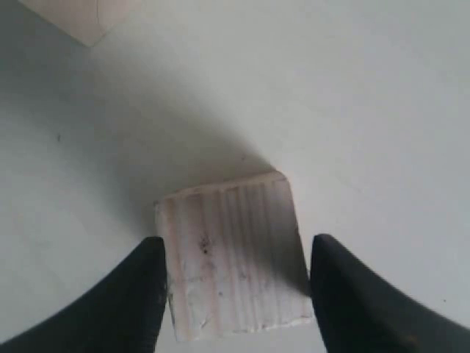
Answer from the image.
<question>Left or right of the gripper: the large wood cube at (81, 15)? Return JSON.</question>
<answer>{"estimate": "left"}</answer>
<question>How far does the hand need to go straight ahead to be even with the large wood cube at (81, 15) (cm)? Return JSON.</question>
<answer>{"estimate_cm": 6.6}</answer>
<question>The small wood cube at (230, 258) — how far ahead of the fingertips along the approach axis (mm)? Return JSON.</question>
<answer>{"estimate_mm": 7}</answer>
